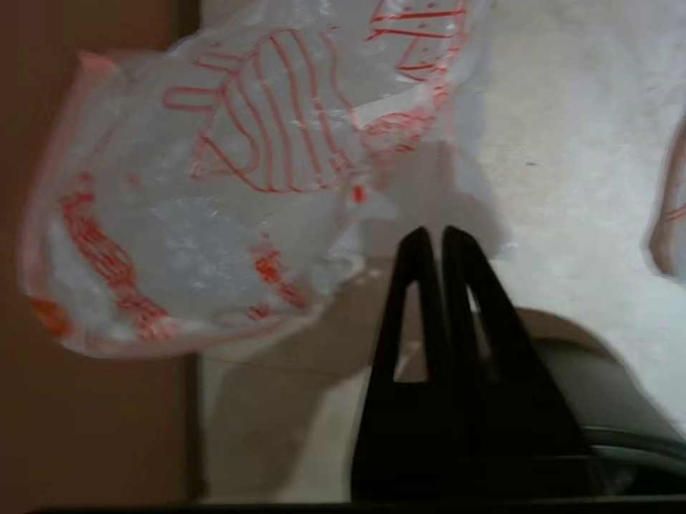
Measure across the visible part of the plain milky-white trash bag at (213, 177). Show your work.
Actual size: about 37.3 cm
Opposite edges: (34, 188), (473, 163)
Size in pixels = sqrt((473 - 34)^2 + (188 - 163)^2) = 440 px
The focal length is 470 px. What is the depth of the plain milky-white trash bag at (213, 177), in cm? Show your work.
Distance = focal length * actual size / size in pixels = 470 * 37.3 / 440 = 39.8 cm
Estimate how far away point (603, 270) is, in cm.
48.7
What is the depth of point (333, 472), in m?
0.596
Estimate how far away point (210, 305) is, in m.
0.379
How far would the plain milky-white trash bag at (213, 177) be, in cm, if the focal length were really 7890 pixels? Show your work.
Distance = focal length * actual size / size in pixels = 7890 * 37.3 / 440 = 668.9 cm
